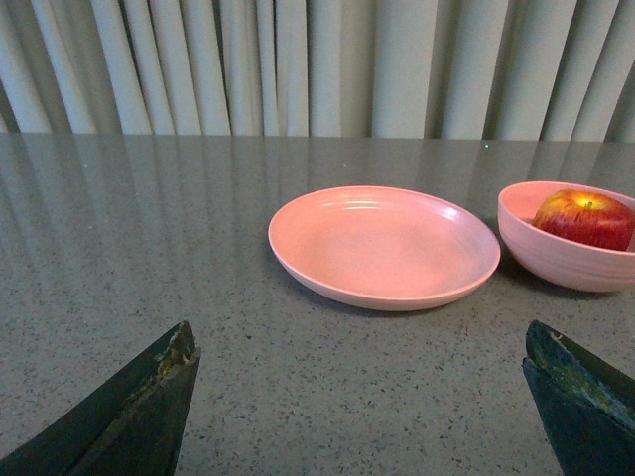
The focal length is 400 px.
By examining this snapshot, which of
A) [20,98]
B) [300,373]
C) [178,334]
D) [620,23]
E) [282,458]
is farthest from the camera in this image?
[20,98]

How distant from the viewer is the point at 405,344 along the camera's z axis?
26.5 centimetres

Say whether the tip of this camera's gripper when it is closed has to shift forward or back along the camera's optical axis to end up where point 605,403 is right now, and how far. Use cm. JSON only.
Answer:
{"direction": "back", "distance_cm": 2.8}

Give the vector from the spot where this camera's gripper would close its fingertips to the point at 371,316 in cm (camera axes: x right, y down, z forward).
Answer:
(3.1, 3.2, 18.8)

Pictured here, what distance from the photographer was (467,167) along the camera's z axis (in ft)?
1.976

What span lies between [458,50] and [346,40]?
7.52 inches

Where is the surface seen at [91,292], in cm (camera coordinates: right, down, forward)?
(-17.7, 3.8, 30.9)

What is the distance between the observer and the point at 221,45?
2.121ft

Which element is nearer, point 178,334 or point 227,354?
point 178,334

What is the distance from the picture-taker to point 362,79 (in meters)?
0.705

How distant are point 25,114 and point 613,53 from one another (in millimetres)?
1012

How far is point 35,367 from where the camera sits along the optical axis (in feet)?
0.791

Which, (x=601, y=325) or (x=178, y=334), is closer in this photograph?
(x=178, y=334)

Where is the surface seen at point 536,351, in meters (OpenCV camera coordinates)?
(0.052, 0.026, 0.093)

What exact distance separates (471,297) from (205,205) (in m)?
0.302

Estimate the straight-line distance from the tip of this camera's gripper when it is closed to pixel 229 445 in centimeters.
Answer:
13.8

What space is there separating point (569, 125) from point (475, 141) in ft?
0.571

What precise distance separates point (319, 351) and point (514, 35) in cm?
67.0

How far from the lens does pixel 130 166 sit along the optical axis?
1.879 ft

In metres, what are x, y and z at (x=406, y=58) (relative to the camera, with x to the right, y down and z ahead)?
(0.148, -0.309, 0.654)

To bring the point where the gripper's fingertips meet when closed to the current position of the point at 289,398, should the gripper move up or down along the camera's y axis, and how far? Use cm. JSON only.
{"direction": "down", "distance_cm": 6.7}

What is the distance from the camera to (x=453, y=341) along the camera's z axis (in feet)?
0.883

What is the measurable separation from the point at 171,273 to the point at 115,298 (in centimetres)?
4.8

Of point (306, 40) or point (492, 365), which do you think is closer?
point (492, 365)

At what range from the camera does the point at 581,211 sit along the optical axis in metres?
0.306

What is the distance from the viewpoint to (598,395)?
0.246ft

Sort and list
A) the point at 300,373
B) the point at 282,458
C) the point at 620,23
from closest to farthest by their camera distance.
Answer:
the point at 282,458 → the point at 300,373 → the point at 620,23
